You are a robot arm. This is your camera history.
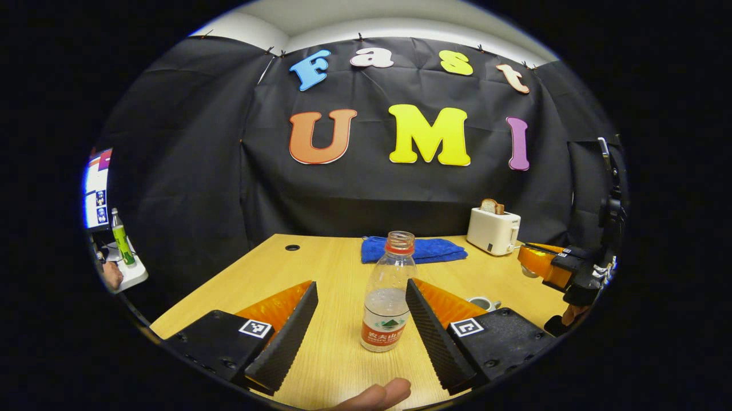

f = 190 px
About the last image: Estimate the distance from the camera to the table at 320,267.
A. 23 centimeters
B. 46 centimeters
B
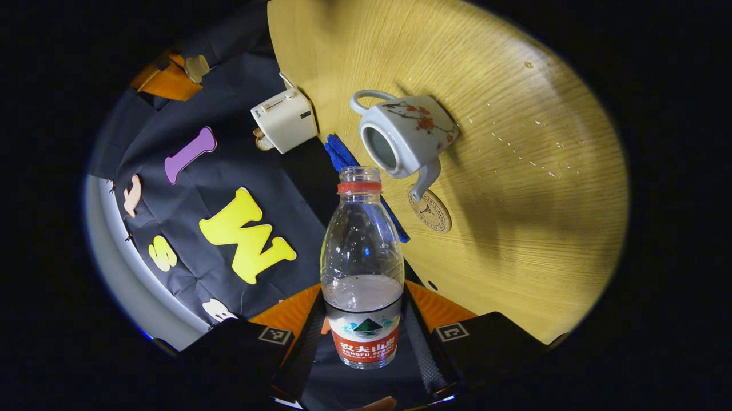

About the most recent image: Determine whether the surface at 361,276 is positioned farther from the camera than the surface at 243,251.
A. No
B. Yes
A
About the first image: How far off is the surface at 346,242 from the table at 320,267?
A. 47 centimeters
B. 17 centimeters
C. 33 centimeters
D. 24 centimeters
D
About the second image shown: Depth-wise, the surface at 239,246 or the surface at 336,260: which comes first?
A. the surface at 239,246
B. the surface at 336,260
B
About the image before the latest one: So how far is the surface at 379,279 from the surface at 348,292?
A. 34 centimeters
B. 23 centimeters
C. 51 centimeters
B
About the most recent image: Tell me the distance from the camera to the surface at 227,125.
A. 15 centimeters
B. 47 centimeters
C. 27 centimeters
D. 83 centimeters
B
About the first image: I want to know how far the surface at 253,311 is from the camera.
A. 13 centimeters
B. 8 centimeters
B
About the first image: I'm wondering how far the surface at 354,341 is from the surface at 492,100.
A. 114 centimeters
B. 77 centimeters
A
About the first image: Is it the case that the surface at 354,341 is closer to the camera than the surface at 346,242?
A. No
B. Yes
B
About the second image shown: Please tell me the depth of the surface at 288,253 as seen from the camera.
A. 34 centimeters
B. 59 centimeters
B
